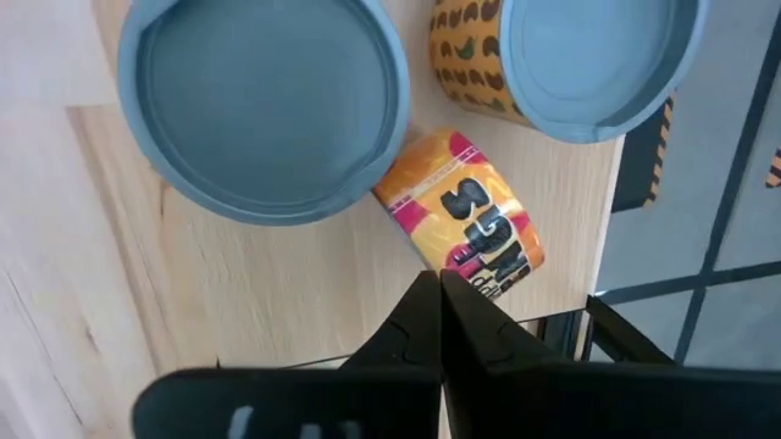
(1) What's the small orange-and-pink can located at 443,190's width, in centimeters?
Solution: Best guess: 3.2 centimeters.
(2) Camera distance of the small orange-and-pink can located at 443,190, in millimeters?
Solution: It's 113 millimeters away.
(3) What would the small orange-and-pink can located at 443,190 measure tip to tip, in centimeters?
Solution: It measures roughly 5.5 centimeters.
